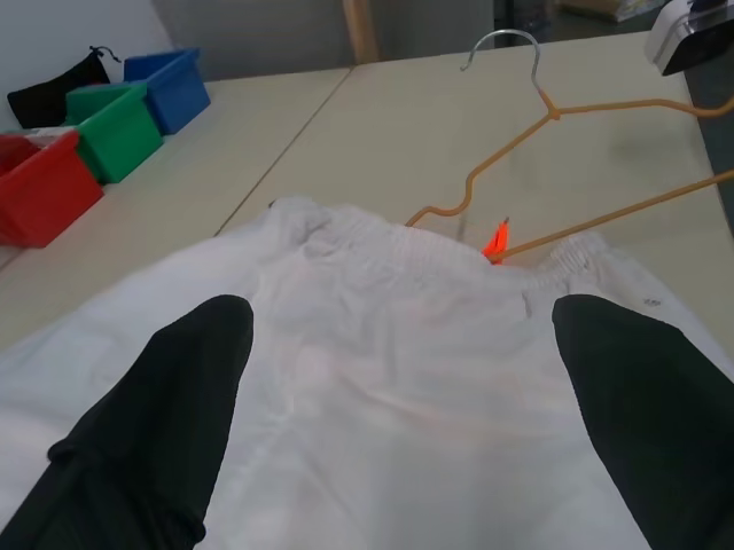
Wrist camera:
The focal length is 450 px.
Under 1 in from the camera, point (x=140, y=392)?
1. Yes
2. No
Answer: 2
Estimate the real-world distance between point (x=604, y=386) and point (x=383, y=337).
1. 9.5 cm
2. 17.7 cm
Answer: 2
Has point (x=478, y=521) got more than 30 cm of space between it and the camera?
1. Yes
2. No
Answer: 2
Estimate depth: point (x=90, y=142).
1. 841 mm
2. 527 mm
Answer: 2
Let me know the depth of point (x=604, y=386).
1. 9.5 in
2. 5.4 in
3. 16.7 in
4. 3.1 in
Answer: 4
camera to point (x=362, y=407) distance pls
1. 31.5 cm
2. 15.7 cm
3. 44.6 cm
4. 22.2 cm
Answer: 4
